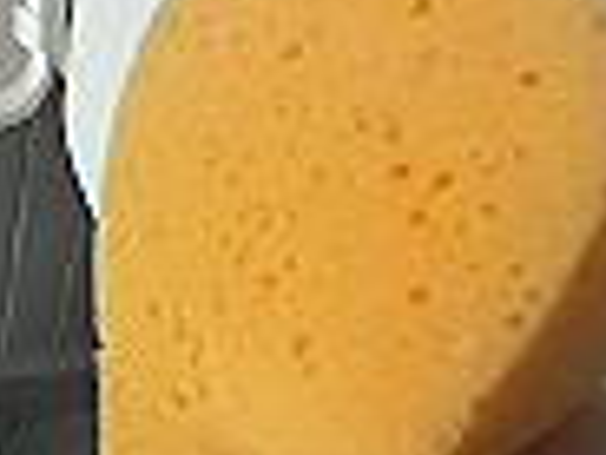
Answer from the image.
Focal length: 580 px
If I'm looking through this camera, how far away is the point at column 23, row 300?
77.6 cm.
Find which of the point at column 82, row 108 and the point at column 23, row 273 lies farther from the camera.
The point at column 23, row 273.
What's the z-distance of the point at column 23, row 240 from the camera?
72.2 cm.
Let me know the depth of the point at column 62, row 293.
81.3 cm.
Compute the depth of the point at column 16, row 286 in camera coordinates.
75.4 cm.
